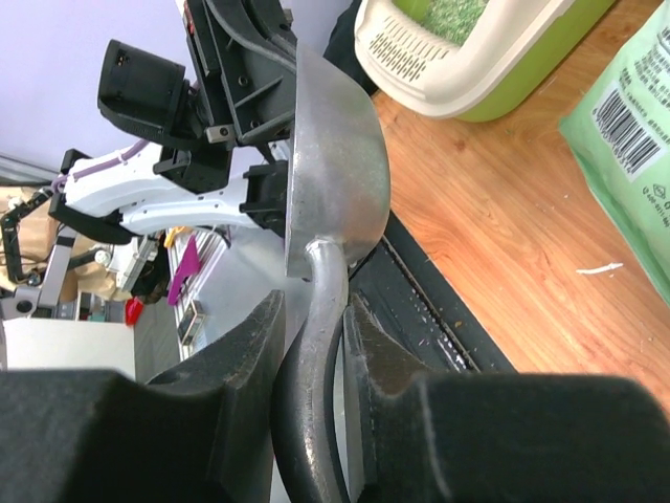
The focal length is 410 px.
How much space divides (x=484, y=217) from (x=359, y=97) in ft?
1.005

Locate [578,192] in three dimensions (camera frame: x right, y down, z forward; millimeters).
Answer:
(220, -51, 361)

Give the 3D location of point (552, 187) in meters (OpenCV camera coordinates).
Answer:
(0.207, -0.058, 0.380)

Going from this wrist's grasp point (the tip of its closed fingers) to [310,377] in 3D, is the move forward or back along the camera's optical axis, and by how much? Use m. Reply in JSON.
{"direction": "back", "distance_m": 0.043}

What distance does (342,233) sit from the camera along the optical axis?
5.89 inches

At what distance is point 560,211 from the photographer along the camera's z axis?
0.369 m

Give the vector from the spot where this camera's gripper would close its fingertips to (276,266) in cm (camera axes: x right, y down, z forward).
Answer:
(-9.1, 1.2, 57.7)

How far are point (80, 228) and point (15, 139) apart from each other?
29.0 cm

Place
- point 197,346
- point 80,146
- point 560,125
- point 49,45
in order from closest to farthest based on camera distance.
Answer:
point 560,125, point 49,45, point 80,146, point 197,346

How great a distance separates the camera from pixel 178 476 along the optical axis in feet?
0.175

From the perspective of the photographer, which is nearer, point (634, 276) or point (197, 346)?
point (634, 276)

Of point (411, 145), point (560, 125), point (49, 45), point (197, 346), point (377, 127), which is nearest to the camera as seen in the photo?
point (377, 127)

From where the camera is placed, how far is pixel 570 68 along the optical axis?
39.4cm

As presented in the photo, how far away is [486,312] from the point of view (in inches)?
15.80

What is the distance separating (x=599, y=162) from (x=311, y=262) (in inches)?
11.12

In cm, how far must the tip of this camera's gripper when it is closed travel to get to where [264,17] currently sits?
21.0

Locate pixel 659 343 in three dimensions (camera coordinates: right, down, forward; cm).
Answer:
(23.7, 6.8, 29.2)

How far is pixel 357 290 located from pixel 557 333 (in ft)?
0.846

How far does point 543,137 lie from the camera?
1.305 feet

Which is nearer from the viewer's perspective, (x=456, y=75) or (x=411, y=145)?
(x=456, y=75)

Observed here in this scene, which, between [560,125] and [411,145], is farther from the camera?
[411,145]

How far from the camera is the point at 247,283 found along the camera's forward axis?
795 millimetres

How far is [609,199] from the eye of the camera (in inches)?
12.59

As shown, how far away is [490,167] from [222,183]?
28.5 cm

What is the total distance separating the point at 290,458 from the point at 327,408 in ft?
0.048

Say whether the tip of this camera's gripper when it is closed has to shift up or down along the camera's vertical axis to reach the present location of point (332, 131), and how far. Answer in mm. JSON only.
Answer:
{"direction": "up", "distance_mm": 62}

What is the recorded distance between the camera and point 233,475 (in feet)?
0.230
